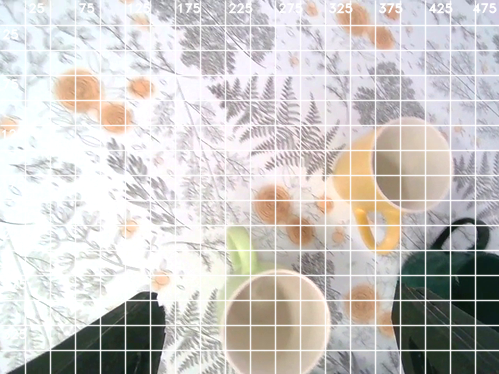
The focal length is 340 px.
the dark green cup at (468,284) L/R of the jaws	right
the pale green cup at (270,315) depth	331 mm
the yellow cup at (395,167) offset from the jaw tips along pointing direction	258 mm
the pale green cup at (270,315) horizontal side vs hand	left
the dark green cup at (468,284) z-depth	351 mm
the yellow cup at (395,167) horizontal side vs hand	right
